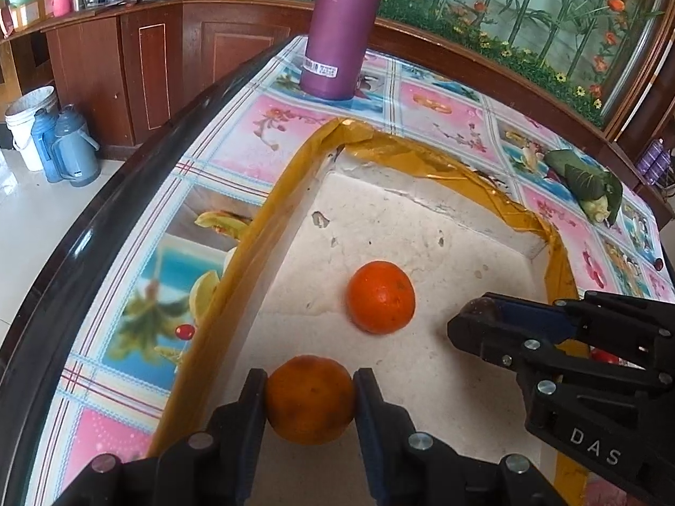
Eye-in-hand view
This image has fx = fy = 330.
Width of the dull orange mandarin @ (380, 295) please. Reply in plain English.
My estimate is 33 millimeters.

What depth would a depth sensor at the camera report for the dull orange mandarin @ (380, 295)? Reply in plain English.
Close to 147 millimeters.

